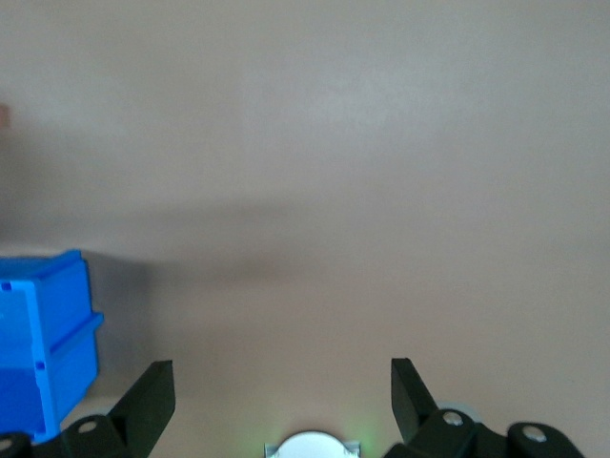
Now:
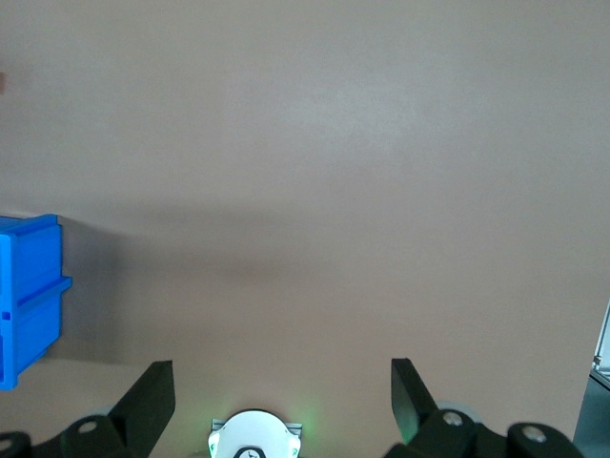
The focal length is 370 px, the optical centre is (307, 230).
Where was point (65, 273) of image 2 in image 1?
[95, 309]
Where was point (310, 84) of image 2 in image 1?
[333, 76]
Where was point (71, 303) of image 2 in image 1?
[106, 339]
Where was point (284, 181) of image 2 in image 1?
[315, 186]
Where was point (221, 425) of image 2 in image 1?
[275, 450]
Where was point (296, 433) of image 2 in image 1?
[355, 452]
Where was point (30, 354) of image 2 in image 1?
[71, 399]
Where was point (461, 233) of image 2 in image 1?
[517, 221]
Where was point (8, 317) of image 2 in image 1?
[42, 366]
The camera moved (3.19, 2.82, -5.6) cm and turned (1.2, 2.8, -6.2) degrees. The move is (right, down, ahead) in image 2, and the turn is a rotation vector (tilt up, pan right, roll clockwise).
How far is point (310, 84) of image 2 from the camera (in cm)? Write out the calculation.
Match in image 1: (333, 76)
Lens distortion: small
Without the rotation = (333, 76) rotated by (-1.2, -2.8, 6.2) degrees = (331, 88)
Shift in x = 331 - 310 = 21 px
Pixels from centre = 331 - 307 = 24 px
Depth = (focal length × move right - pixels from centre × move ahead) / shift = (370 × 3.19 - 24 × (-5.6)) / 21 = (1180.3 - (-134.4)) / 21 = 1314.7 / 21 = 62.6 cm
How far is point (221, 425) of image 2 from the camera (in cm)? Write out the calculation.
Match in image 1: (275, 450)
Lens distortion: small
Without the rotation = (275, 450) rotated by (-1.2, -2.8, 6.2) degrees = (232, 456)
Shift in y = 456 - 425 = 31 px
Pixels from centre = 456 - 230 = 226 px
Depth = (focal length × move down - pixels from centre × move ahead) / shift = (370 × 2.82 - 226 × (-5.6)) / 31 = (1043.4 - (-1265.6)) / 31 = 2309 / 31 = 74.5 cm
